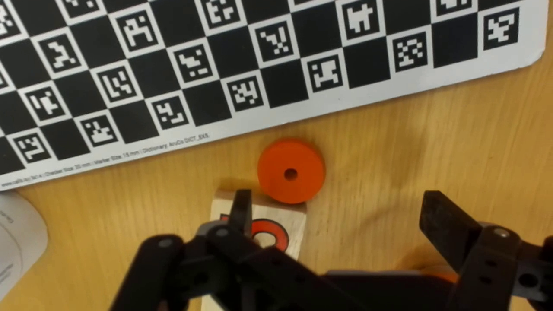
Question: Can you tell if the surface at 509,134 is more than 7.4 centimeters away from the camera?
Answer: Yes

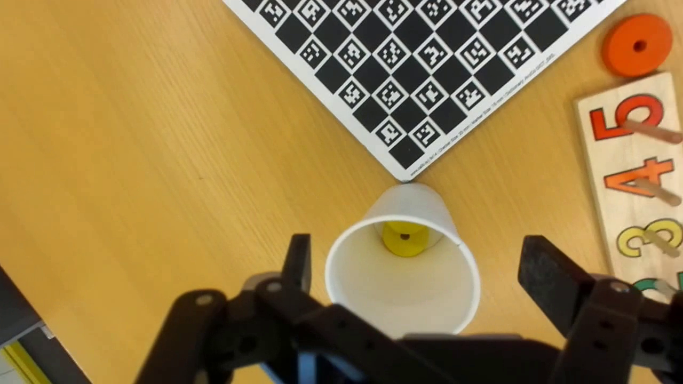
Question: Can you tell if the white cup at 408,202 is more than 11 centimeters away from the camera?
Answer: Yes

